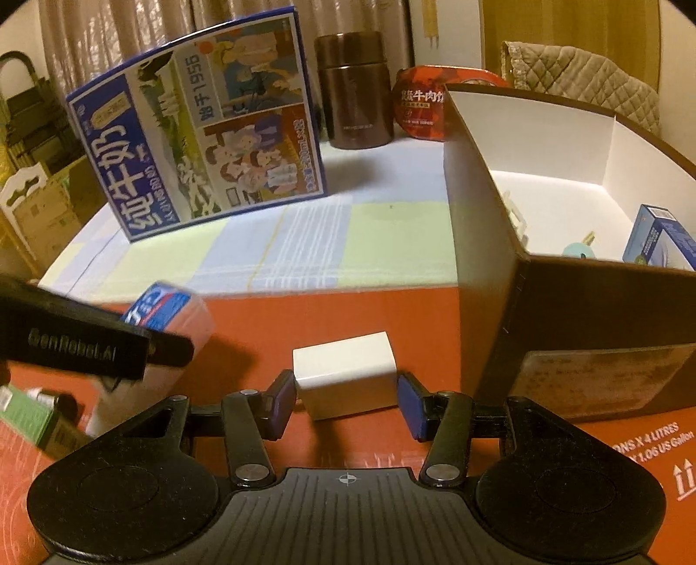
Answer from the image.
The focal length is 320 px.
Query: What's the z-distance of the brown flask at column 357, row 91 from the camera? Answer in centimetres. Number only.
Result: 41.0
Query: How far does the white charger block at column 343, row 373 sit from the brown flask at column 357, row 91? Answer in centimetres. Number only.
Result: 43.8
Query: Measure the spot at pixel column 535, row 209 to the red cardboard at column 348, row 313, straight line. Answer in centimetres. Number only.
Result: 24.0
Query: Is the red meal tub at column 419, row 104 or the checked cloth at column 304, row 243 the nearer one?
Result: checked cloth
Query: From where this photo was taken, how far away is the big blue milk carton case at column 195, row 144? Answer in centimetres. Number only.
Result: 29.4
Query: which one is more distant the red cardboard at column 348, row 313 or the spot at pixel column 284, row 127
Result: spot at pixel column 284, row 127
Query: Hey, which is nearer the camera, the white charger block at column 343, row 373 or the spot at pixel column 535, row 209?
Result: white charger block at column 343, row 373
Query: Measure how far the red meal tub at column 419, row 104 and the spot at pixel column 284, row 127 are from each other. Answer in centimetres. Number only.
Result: 27.0
